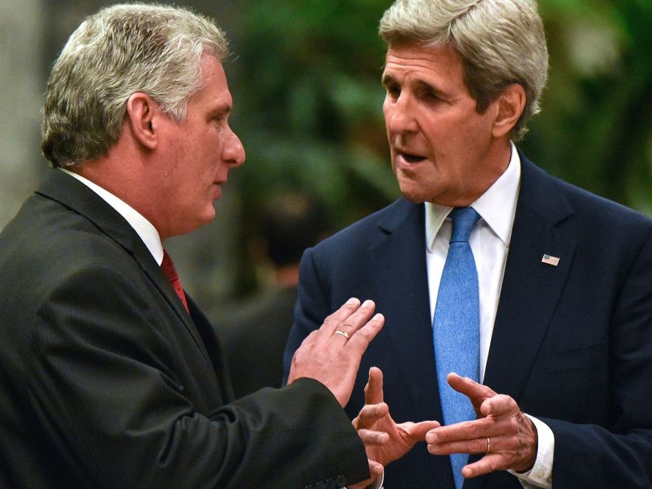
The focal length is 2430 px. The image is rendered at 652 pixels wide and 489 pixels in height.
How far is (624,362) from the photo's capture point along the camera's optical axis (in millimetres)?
5705

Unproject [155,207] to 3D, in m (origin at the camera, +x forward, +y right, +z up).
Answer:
(5.76, -0.40, 0.09)

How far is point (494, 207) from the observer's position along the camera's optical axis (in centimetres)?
613

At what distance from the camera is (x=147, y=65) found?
567cm

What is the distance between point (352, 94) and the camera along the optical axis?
1803 cm

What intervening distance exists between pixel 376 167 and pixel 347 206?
458mm

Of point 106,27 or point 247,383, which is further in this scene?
point 247,383

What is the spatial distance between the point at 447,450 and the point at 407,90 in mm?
1084

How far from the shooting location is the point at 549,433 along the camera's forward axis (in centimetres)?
551

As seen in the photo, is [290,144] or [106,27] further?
[290,144]

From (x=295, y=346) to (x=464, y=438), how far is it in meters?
1.07

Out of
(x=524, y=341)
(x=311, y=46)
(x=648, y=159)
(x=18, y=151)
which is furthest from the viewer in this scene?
(x=311, y=46)

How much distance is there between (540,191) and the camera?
20.2ft

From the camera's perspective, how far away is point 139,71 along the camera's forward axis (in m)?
5.64

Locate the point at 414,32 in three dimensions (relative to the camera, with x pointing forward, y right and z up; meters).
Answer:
(5.92, 0.21, 0.52)

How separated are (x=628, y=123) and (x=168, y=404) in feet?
36.2

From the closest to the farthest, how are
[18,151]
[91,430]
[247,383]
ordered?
[91,430] → [247,383] → [18,151]

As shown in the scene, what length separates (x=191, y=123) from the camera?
5776 mm

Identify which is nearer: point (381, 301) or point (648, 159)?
point (381, 301)

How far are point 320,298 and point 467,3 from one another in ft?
2.95

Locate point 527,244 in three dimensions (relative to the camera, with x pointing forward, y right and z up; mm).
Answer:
(6021, 498, 1)

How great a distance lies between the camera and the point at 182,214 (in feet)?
19.2

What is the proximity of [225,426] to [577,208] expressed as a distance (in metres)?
1.40
